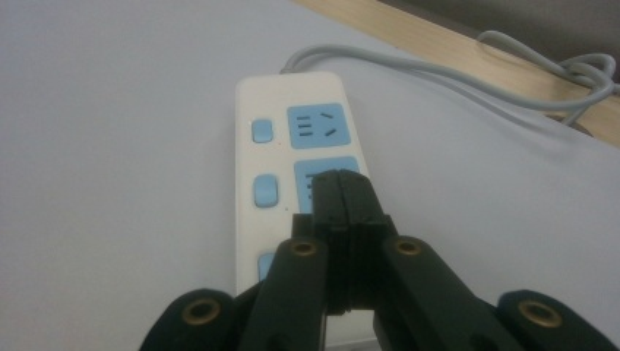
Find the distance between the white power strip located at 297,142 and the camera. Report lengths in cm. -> approx. 18.1 centimetres
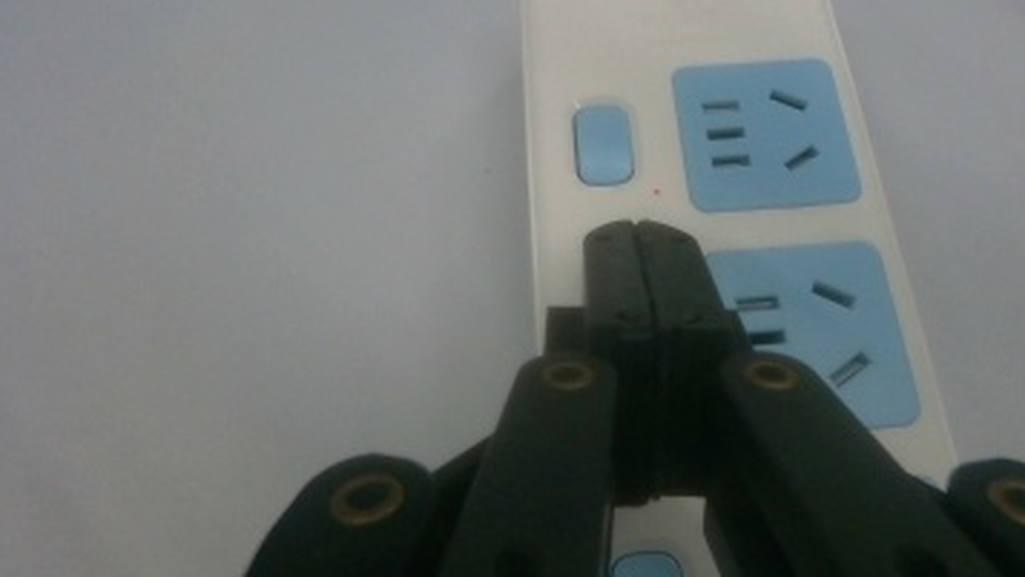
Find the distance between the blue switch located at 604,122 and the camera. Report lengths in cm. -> approx. 13.0 centimetres
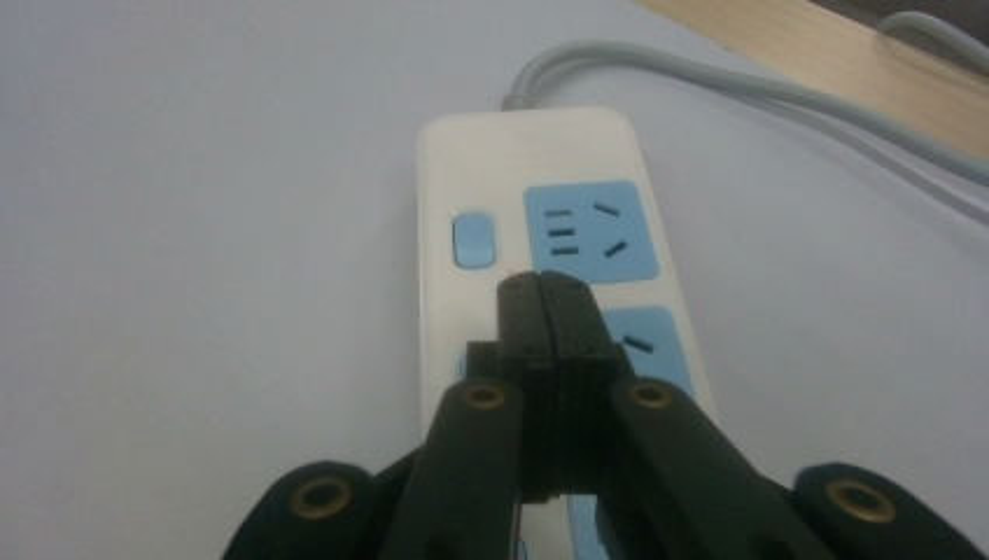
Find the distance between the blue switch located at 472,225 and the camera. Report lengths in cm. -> approx. 14.7 centimetres
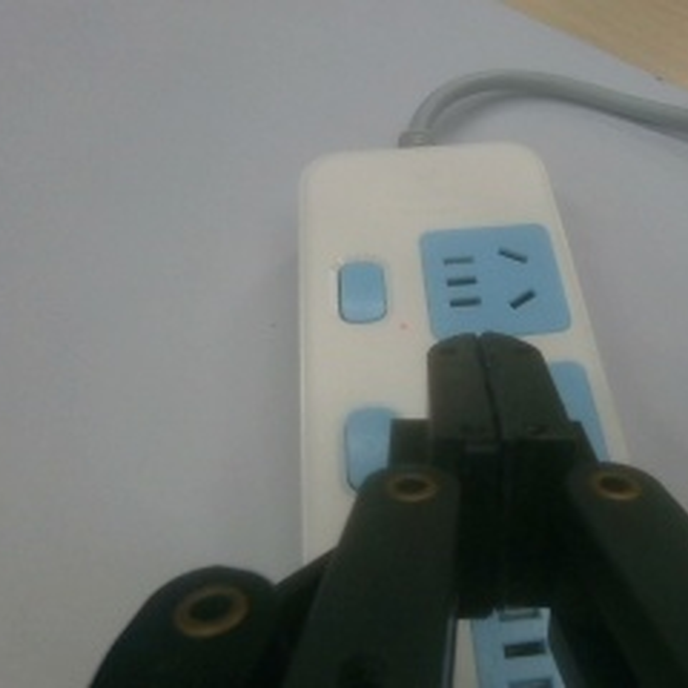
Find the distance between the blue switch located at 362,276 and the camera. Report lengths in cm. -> approx. 15.9 centimetres
